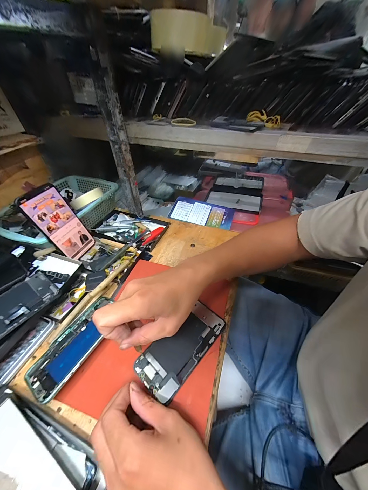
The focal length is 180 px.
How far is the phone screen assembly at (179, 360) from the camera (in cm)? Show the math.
Edge pixels: (207, 307), (146, 389)
True size parallel to the image plane: about 15.9 cm
Size in the image = sqrt((207 - 146)^2 + (389 - 307)^2) = 102 px
Depth = focal length * true size / size in the image = 180 * 15.9 / 102 = 28.1 cm
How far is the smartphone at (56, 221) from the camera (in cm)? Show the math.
Edge pixels: (31, 190), (82, 256)
True size parallel to the image plane: about 17.5 cm
Size in the image = sqrt((82 - 31)^2 + (256 - 190)^2) = 83 px
Depth = focal length * true size / size in the image = 180 * 17.5 / 83 = 38.0 cm
